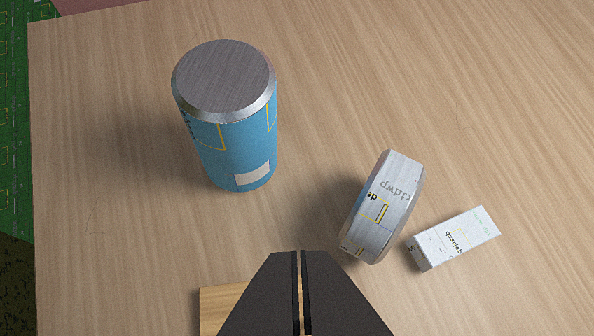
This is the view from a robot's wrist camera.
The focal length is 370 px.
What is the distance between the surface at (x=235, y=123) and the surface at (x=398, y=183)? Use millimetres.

113 millimeters

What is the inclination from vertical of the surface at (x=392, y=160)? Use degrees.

64°

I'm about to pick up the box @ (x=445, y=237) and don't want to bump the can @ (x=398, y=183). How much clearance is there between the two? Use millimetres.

17 millimeters

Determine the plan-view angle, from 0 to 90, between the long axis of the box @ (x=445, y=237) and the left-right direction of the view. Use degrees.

24°

